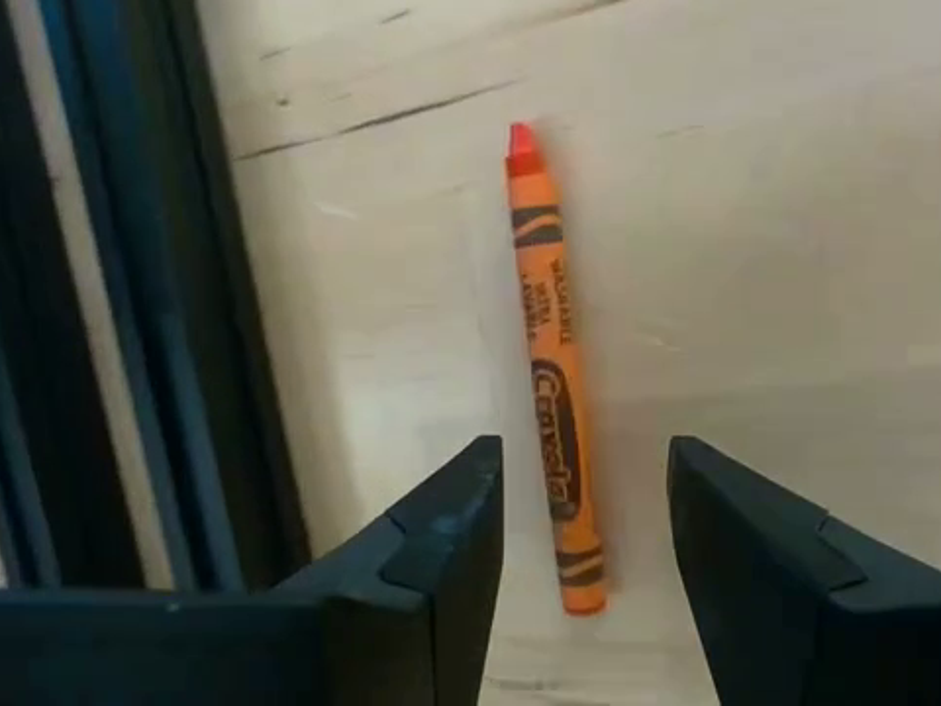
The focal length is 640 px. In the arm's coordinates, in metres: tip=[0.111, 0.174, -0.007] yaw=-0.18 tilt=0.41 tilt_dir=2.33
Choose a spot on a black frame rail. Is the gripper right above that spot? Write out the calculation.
Black frame rail: at (120, 295)
Spot straight below the gripper: (594, 469)
Gap right in the image ≈ -0.093 m
Gap up in the image ≈ 0.030 m
Image right, in the arm's axes = (cos(yaw), sin(yaw)) = (cos(-0.18), sin(-0.18)) = (0.984, -0.179)
Image up, in the arm's axes = (-sin(yaw), cos(yaw)) = (0.179, 0.984)
Move = gap right × image right + gap up × image up = -0.093 × (0.984, -0.179) + 0.030 × (0.179, 0.984) = (-0.086, 0.046) m
Goal = tip + move = (0.111, 0.174) + (-0.086, 0.046) = (0.025, 0.220) m
Length of the move = √((-0.086)² + 0.046²) = 0.098 m
Lined up (within 0.02 m)? 0.098 ≥ 0.02, so no
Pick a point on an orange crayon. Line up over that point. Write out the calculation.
Orange crayon: at (551, 393)
Spot straight below the gripper: (594, 469)
Gap right in the image ≈ -0.006 m
Gap up in the image ≈ 0.013 m
Image right, in the arm's axes = (cos(yaw), sin(yaw)) = (cos(-0.18), sin(-0.18)) = (0.984, -0.179)
Image up, in the arm's axes = (-sin(yaw), cos(yaw)) = (0.179, 0.984)
Move = gap right × image right + gap up × image up = -0.006 × (0.984, -0.179) + 0.013 × (0.179, 0.984) = (-0.004, 0.014) m
Goal = tip + move = (0.111, 0.174) + (-0.004, 0.014) = (0.107, 0.188) m
Length of the move = √((-0.004)² + 0.014²) = 0.015 m
Lined up already (within 0.02 m)? 0.015 < 0.02, so yes
